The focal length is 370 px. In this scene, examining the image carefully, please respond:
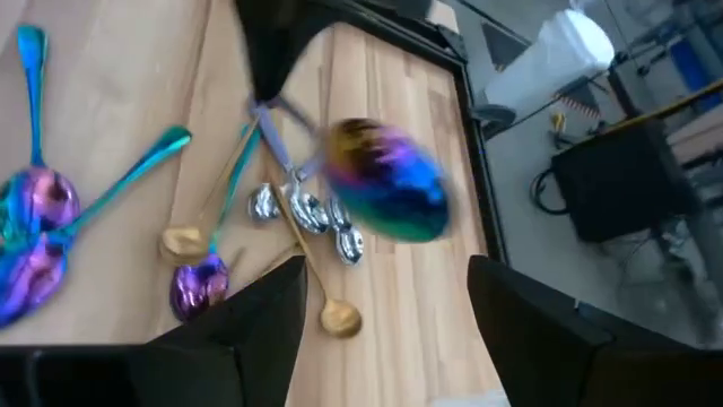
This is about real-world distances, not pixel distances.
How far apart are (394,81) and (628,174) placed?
6.619ft

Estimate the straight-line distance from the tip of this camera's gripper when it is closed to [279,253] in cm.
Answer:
24.9

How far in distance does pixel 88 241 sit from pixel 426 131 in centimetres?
41.4

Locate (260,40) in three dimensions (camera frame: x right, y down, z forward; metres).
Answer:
(-0.058, -0.098, 0.215)

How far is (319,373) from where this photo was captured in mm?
318

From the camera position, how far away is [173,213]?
0.31 meters

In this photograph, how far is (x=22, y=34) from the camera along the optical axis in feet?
0.97

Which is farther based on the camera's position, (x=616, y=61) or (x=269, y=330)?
(x=616, y=61)

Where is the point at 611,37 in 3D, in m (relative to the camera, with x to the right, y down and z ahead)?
(2.698, -1.806, 3.874)

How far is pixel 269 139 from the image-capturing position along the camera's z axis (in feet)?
1.24

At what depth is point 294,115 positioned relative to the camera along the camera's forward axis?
1.350 ft

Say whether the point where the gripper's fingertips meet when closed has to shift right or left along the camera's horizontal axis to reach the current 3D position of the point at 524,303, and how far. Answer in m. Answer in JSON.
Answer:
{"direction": "right", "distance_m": 0.025}

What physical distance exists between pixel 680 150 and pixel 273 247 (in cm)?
321.1

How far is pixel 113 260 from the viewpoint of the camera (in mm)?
270

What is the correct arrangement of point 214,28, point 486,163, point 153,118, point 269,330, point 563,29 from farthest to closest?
point 563,29 → point 486,163 → point 214,28 → point 153,118 → point 269,330

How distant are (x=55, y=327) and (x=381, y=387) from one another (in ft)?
0.85

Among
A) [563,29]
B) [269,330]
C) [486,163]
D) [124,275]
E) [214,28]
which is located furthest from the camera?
[563,29]

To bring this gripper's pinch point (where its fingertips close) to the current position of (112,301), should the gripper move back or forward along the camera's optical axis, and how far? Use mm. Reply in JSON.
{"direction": "forward", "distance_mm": 151}

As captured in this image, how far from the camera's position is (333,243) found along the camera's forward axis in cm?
37.6

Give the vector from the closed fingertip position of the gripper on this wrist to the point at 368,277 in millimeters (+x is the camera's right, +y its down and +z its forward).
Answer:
(0, 55, 274)

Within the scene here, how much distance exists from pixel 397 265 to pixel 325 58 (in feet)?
0.92

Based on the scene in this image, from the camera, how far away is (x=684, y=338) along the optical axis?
7.670ft

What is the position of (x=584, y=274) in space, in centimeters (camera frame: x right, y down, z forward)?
(132.5, 39.2, 213.6)

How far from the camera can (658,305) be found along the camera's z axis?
2.38 meters

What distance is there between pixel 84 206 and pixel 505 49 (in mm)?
3010

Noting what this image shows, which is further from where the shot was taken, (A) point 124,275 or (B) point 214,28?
(B) point 214,28
